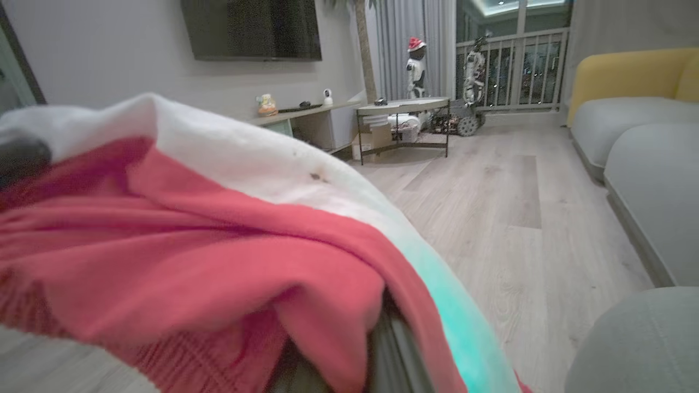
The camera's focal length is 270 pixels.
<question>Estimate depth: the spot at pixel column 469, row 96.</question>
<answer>2862mm</answer>
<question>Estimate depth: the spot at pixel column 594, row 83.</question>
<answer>2020mm</answer>
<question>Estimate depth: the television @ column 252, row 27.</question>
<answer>1798mm</answer>
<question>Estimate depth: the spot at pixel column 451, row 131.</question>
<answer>2998mm</answer>
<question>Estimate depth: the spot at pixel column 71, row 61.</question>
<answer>1121mm</answer>
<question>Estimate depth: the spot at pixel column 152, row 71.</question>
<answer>1395mm</answer>
